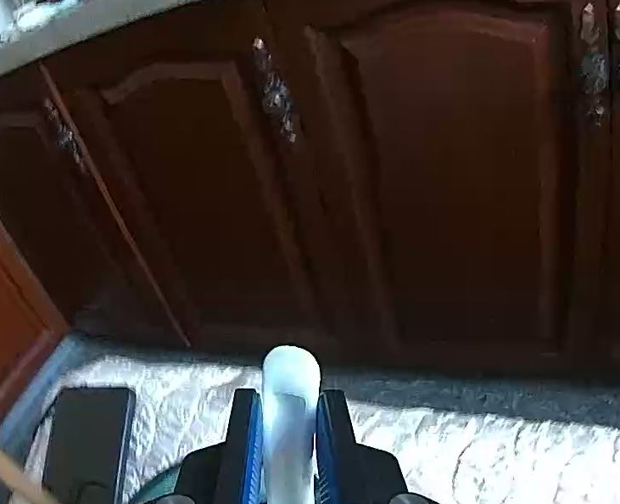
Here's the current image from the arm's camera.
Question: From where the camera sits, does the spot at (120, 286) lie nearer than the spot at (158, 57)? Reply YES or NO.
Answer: NO.

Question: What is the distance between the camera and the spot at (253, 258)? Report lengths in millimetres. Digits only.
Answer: 881

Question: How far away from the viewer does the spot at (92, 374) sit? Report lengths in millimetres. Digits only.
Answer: 373

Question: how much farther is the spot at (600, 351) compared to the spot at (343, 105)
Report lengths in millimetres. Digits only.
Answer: 118

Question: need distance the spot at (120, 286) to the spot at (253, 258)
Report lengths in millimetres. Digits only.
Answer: 354

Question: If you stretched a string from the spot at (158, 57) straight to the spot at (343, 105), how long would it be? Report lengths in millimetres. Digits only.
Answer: 266

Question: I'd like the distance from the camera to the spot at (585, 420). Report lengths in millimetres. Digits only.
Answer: 771

